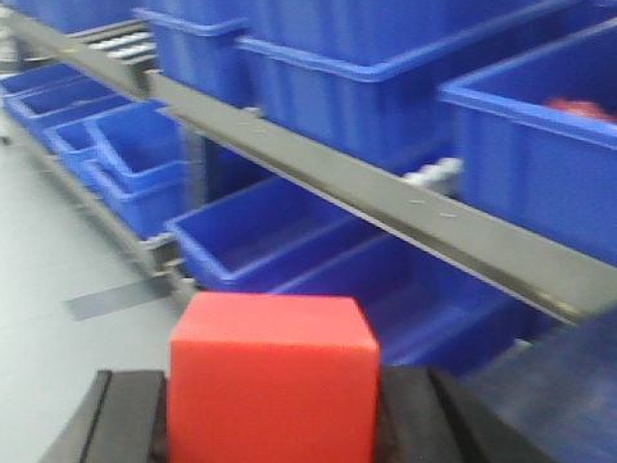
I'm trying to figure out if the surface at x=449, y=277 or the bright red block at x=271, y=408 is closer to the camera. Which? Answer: The bright red block at x=271, y=408 is closest.
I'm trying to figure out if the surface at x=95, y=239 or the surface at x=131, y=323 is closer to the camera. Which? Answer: The surface at x=131, y=323 is closest.
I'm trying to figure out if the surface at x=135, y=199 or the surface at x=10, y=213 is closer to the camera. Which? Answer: The surface at x=135, y=199 is closest.
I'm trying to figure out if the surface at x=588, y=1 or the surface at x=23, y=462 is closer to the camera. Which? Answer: The surface at x=588, y=1 is closest.
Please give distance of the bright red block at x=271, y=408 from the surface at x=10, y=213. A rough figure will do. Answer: Estimated: 2.9 m.
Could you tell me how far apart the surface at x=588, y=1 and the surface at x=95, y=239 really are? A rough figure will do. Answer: Looks like 2.0 m.
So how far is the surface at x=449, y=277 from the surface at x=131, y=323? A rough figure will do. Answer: Around 1.0 m, point to point.
